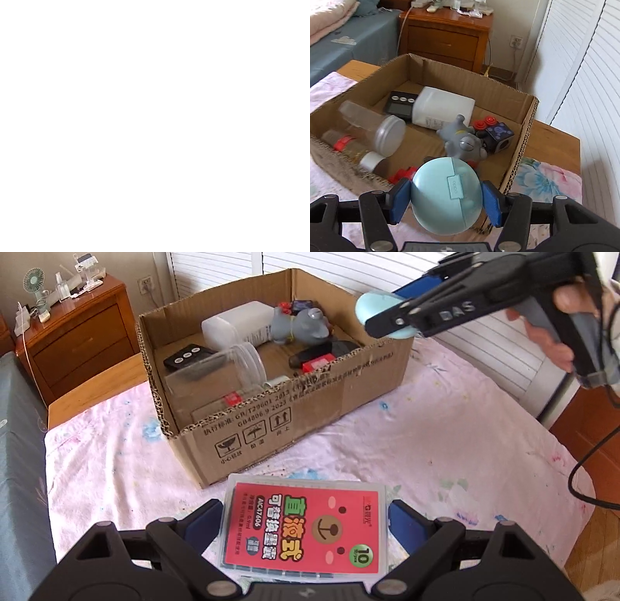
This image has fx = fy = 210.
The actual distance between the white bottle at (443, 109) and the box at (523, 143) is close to 12.3 cm.
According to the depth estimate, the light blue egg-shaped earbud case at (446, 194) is 12.9 cm from the camera.
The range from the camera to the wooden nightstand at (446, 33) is 103.6 cm.
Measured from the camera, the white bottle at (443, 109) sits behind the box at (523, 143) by 5.4 cm.
